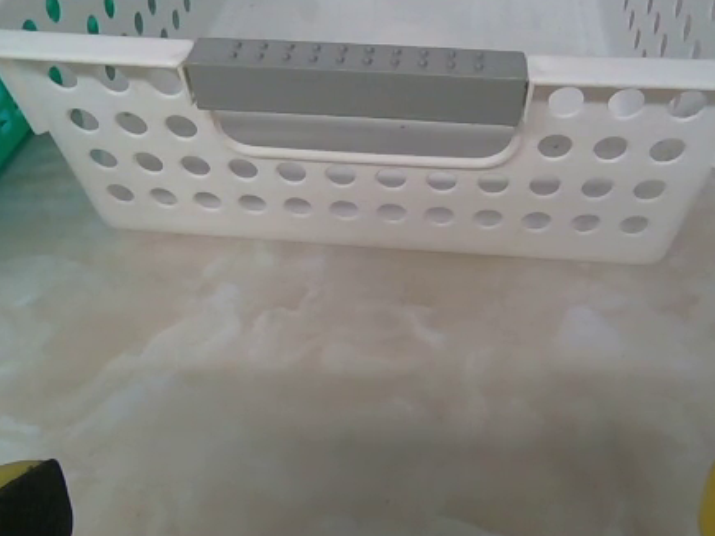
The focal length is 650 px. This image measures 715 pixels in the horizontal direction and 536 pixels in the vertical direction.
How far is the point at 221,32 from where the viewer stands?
12.02 inches

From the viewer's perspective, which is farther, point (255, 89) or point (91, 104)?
point (91, 104)

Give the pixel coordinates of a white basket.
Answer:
(595,193)

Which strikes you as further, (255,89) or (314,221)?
(314,221)

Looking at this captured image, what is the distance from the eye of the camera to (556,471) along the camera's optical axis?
169 millimetres

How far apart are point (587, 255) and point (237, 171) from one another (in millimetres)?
113

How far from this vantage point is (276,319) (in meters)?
0.20

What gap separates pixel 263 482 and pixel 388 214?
86 mm

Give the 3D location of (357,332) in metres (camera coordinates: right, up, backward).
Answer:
(0.000, -0.020, -0.199)

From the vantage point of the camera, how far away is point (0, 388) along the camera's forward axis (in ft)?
0.63

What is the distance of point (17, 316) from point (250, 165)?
0.09 metres

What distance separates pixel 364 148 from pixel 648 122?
0.11m

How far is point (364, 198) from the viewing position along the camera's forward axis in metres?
0.19

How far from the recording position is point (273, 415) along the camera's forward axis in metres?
0.18

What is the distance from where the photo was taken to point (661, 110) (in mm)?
152

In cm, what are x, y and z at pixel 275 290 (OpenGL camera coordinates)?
(-2.6, -0.7, -21.1)

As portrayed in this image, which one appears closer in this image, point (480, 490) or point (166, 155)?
point (480, 490)

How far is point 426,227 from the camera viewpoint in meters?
0.20
